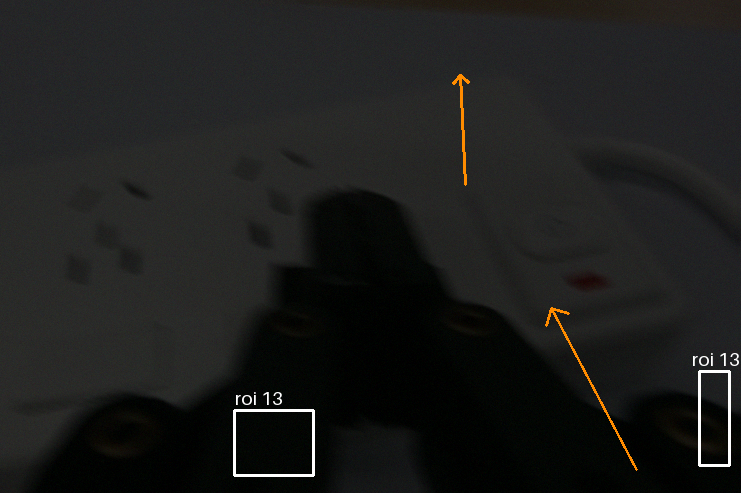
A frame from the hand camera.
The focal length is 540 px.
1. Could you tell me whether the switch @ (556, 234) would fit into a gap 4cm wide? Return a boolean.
true
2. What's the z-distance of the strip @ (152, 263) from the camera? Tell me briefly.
Looks like 12.6cm.
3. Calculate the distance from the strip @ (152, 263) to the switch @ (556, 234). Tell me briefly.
About 9.1cm.
